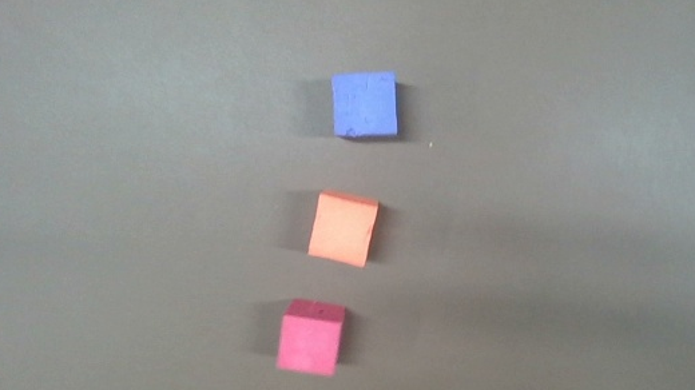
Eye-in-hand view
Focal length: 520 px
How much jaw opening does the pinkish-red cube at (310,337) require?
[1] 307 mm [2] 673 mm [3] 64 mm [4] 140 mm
[3] 64 mm
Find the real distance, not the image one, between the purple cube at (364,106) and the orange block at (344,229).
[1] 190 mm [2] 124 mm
[2] 124 mm
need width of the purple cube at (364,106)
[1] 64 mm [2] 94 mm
[1] 64 mm
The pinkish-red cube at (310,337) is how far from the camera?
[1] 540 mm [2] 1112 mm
[1] 540 mm
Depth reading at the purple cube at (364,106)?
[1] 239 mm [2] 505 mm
[2] 505 mm
